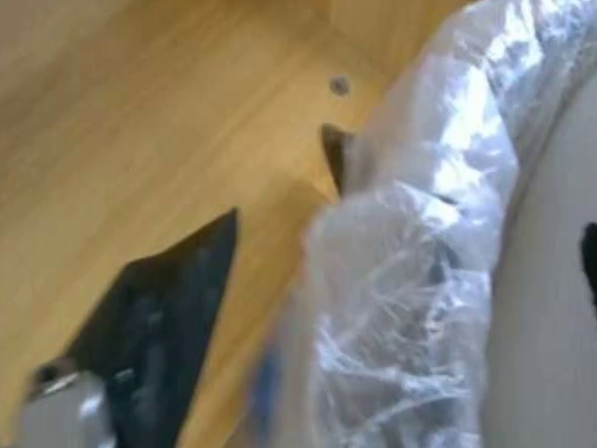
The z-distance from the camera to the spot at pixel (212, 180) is 32.6 cm.
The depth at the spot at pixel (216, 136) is 33.9 cm.
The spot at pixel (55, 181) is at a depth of 31.5 cm.
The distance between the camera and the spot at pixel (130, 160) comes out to 32.6 cm.
